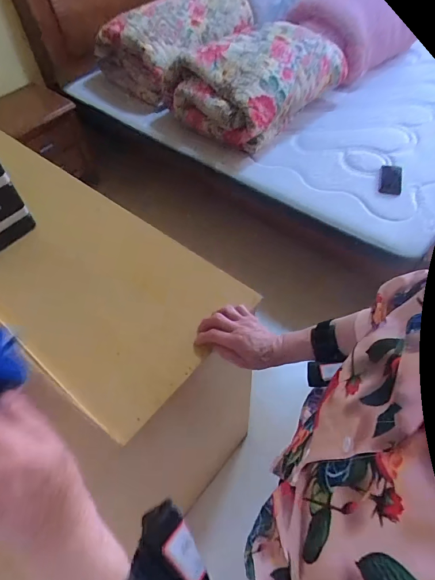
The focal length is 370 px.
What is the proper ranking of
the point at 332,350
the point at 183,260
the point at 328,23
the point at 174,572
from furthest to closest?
the point at 328,23, the point at 183,260, the point at 332,350, the point at 174,572

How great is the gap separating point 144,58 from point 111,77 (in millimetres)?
259

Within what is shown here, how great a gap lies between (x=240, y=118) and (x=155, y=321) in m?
0.843

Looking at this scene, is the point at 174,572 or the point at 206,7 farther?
the point at 206,7

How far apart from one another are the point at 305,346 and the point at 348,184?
0.953 meters

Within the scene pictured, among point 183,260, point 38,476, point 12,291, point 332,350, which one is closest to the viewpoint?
point 38,476

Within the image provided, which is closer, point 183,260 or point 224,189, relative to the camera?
point 183,260

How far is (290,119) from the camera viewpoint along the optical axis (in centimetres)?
144.9

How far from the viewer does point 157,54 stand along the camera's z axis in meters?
1.452

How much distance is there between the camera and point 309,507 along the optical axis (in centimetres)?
31.6

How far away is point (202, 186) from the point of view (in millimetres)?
1451

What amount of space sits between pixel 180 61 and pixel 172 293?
38.50 inches

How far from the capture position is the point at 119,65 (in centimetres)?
159.5

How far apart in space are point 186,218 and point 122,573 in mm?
1166

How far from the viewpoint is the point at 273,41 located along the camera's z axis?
1.297 metres

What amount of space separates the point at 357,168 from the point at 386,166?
0.100m

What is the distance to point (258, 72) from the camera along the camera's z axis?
1.259 meters

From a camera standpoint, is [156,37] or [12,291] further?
[156,37]

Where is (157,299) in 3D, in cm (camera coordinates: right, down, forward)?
(-13.8, 2.2, 84.9)

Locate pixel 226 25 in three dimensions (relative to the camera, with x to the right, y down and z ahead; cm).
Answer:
(3.6, -106.1, 148.0)

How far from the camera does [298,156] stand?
136.4 cm

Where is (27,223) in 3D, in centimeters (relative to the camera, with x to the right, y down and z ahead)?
(-39.2, -13.7, 76.0)

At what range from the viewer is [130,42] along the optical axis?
1.462 m
